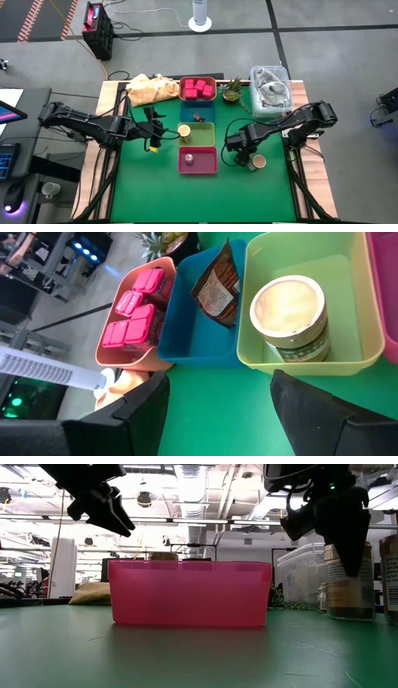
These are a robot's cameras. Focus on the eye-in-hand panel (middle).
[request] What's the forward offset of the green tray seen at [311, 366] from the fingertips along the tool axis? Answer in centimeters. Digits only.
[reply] 7.6
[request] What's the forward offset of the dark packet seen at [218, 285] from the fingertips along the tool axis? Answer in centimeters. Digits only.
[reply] 17.9
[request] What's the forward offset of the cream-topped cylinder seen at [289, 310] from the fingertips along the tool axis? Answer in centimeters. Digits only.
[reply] 6.6
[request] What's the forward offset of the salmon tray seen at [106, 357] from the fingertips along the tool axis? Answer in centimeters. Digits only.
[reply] 24.0
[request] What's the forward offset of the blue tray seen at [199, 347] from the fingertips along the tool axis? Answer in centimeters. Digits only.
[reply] 22.5
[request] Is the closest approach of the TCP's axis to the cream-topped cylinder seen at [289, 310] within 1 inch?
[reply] Nope
